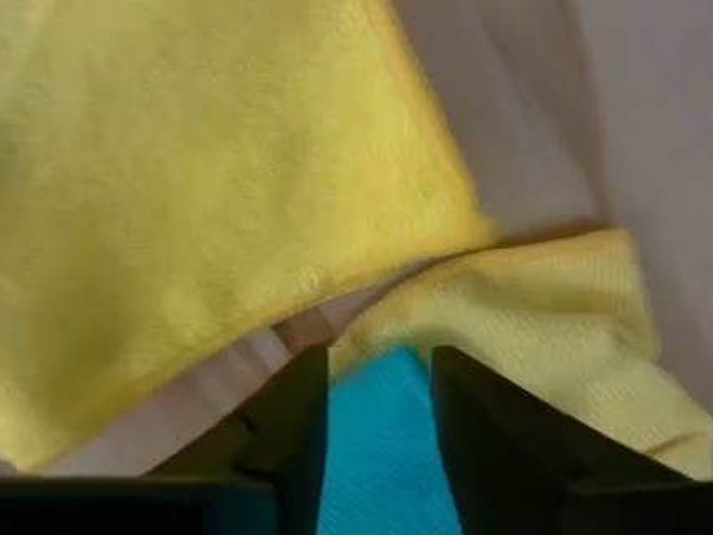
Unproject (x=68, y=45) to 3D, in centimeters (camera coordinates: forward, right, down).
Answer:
(13.0, -7.1, -5.5)

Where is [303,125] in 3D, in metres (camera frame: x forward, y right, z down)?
(0.145, -0.014, -0.038)

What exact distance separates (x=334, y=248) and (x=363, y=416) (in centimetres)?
5.1

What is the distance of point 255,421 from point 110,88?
105 mm

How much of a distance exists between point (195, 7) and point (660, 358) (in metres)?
0.182

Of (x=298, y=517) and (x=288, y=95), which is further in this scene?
(x=288, y=95)

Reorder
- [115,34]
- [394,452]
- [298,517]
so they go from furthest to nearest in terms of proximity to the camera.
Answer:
[394,452], [115,34], [298,517]

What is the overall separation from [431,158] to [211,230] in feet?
0.213

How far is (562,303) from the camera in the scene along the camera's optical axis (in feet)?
0.551

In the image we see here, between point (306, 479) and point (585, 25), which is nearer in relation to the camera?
point (306, 479)

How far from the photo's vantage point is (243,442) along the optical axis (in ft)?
0.211

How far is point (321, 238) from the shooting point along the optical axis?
15.6 cm

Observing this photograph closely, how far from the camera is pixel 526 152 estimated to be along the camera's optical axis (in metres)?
0.157

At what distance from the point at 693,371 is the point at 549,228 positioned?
0.082m

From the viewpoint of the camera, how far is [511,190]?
0.160 m

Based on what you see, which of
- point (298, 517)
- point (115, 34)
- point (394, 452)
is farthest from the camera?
point (394, 452)

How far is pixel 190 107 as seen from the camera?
139mm

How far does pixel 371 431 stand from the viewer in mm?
160

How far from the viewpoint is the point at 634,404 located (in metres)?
0.175

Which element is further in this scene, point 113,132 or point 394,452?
point 394,452

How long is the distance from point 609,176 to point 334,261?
0.086 m

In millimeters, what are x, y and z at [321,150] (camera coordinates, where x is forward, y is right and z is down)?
(148, -10, -32)

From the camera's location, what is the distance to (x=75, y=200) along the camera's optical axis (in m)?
0.142
